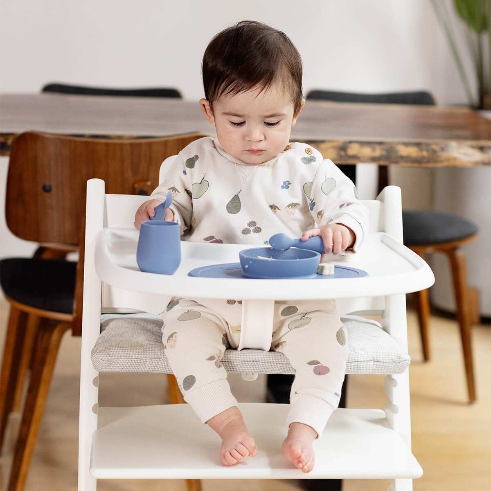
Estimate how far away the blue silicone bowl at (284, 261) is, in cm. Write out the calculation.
Edges: (239, 262), (319, 262)
Physical span: about 9.9 cm
Apparent span = 319 - 239 = 80 px
Focal length: about 1570 px
Depth = focal length * physical span / apparent span = 1570 * 9.9 / 80 = 194.3 cm
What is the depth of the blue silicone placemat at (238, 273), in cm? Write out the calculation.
Edges: (192, 269), (368, 274)
Physical span: about 22.3 cm
Apparent span = sqrt((368 - 192)^2 + (274 - 269)^2) = 176 px
Depth = focal length * physical span / apparent span = 1570 * 22.3 / 176 = 198.9 cm
